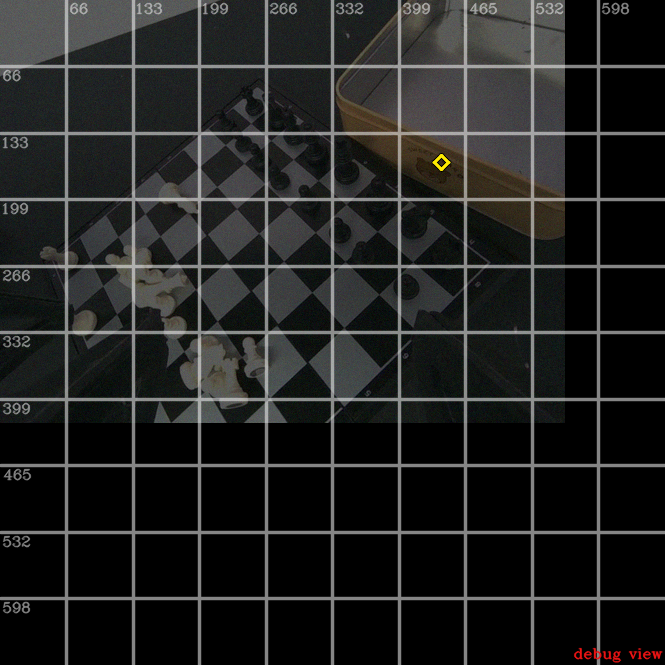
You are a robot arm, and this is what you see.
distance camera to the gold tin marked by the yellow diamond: 230 millimeters
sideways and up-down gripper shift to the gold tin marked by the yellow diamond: 104 millimeters right, 1 millimeter up
